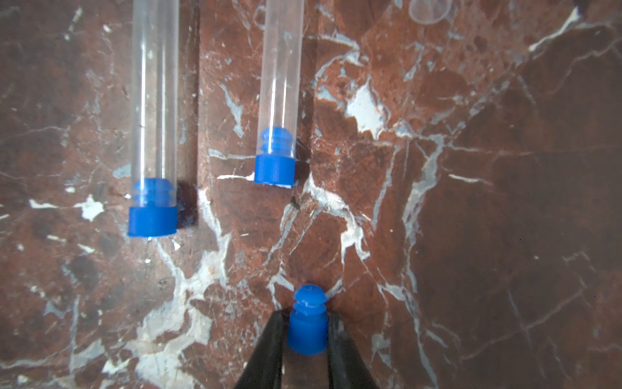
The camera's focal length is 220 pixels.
The blue stopper at (307, 335) is approximately 15 mm in width.
The range from the camera to the test tube at (156, 14) is 89 mm.
The scene depth at the blue stopper at (307, 335) is 85 mm.
Between the test tube at (156, 14) and the blue stopper at (307, 335), the distance is 134 mm.
